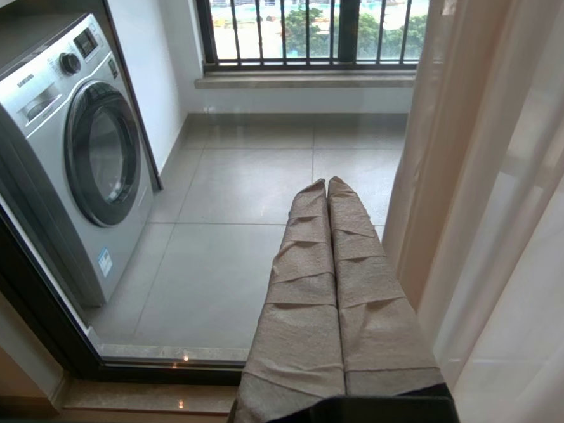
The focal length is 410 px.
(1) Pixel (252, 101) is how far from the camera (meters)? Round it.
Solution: 2.1 meters
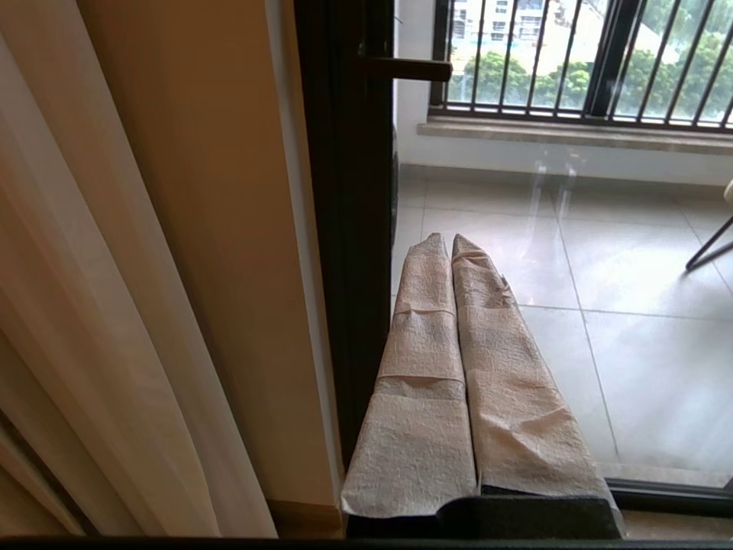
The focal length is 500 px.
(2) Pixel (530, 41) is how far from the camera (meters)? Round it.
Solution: 1.9 meters
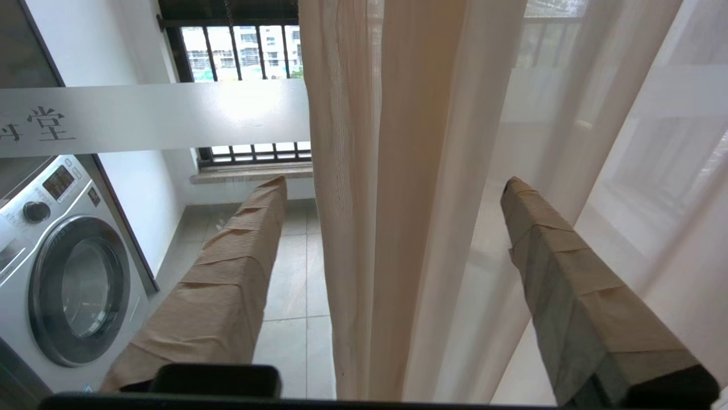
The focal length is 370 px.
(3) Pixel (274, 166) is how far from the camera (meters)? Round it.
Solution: 1.9 meters
